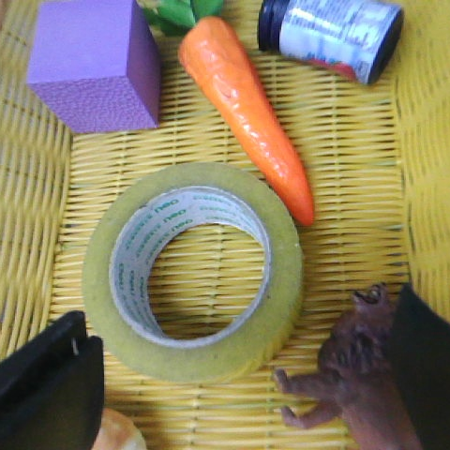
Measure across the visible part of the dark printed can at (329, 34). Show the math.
Physical span ≈ 8.5 cm
Edges: (258, 21), (395, 46)
Apparent span = √((395 - 258)² + (46 - 21)²) = 139 px
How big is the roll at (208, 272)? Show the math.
Physical span ≈ 11.1 cm
Edges: (82, 272), (302, 272)
Apparent span = 302 - 82 = 220 px
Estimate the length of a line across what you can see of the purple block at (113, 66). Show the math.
Physical span ≈ 8.1 cm
Edges: (29, 66), (159, 66)
Apparent span = 159 - 29 = 130 px
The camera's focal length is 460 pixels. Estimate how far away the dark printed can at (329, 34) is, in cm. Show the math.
Distance = focal length · physical span / apparent span = 460 · 8.5 / 139 = 28.1 cm
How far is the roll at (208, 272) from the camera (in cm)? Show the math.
Distance = focal length · physical span / apparent span = 460 · 11.1 / 220 = 23.2 cm
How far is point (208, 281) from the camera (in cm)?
27.7
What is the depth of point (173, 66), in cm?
32.9
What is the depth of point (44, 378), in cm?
9.0
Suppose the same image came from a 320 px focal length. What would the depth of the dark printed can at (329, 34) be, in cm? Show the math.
Distance = focal length · physical span / apparent span = 320 · 8.5 / 139 = 19.6 cm
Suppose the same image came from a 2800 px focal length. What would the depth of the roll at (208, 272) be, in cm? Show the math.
Distance = focal length · physical span / apparent span = 2800 · 11.1 / 220 = 141.3 cm
